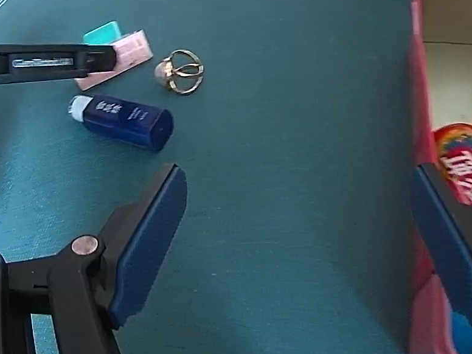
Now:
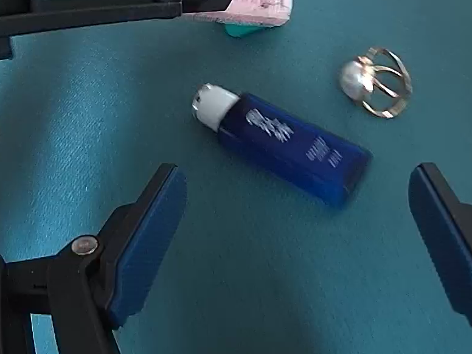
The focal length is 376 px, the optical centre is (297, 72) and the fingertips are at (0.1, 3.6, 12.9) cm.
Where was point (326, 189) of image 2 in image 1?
[141, 138]
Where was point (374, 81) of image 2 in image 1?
[173, 70]
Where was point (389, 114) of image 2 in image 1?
[189, 90]
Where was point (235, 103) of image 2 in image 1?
[91, 101]
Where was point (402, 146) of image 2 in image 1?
[200, 109]
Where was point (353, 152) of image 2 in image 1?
[156, 111]
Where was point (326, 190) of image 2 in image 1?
[142, 138]
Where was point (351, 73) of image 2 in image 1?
[160, 69]
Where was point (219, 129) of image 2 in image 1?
[83, 117]
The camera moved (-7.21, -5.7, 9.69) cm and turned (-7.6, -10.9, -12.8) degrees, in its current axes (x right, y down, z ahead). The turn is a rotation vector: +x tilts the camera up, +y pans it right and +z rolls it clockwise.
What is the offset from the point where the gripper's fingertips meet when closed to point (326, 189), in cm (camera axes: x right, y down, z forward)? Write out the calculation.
In image 1: (141, 138)
Lens distortion: significant, but it mostly cancels in the depth
Corrected for the turn = (141, 138) rotated by (7.6, 10.9, 12.8) degrees = (216, 59)
Parallax in y = 59 - 189 = -130 px
Pixels from centre = 59 - 72 = -13 px
Depth = (focal length × move down - pixels from centre × move ahead) / parallax = (376 × (-5.7) - (-13) × 9.69) / (-130) = (-2143.2 - (-125.97)) / (-130) = -2017.23 / (-130) = 15.5 cm
Right of the camera ≈ 1.2 cm
Down from the camera ≈ 5.0 cm
From the fingertips = (right, down, depth) - fingertips = (1.2, 5.0, 15.5) - (0.1, 3.6, 12.9) = (1.1, 1.4, 2.6) cm
Between the fingers? no
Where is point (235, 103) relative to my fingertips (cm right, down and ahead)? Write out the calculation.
In image 1: (91, 101)
Lens distortion: significant, but it mostly cancels in the depth
Corrected for the turn = (91, 101) rotated by (7.6, 10.9, 12.8) degrees = (179, 16)
Parallax in y = 16 - 103 = -87 px
Pixels from centre = 16 - 72 = -56 px
Depth = (focal length × move down - pixels from centre × move ahead) / parallax = (376 × (-5.7) - (-56) × 9.69) / (-87) = (-2143.2 - (-542.64)) / (-87) = -1600.56 / (-87) = 18.4 cm
Right of the camera = (x - centre x) × depth / focal length = (235 - 297) × 18.4 / 376 = -3.0 cm
Down from the camera = (y - centre y) × depth / focal length = (103 - 72) × 18.4 / 376 = 1.5 cm
From the fingertips = (right, down, depth) - fingertips = (-3.0, 1.5, 18.4) - (0.1, 3.6, 12.9) = (-3.1, -2.1, 5.5) cm
Between the fingers? no
